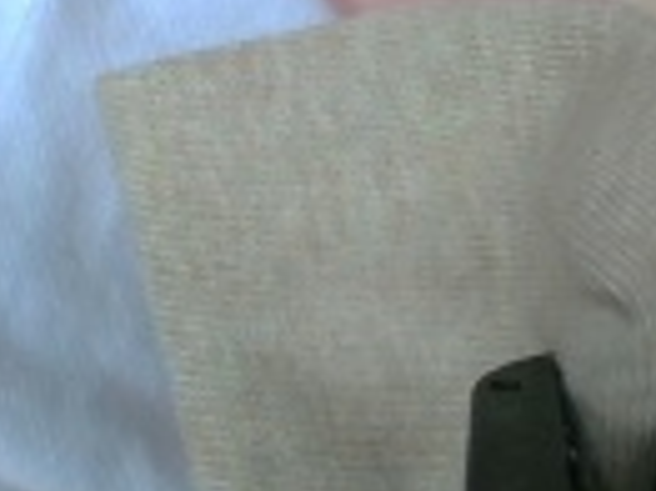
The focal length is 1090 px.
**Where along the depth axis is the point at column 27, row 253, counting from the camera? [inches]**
About 5.5in

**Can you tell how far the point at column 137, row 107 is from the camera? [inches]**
About 5.2in

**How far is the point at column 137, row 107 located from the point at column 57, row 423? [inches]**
About 1.5in

